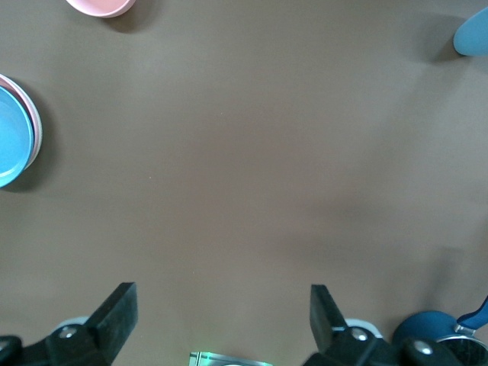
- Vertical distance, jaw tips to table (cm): 42
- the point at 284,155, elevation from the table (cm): 0
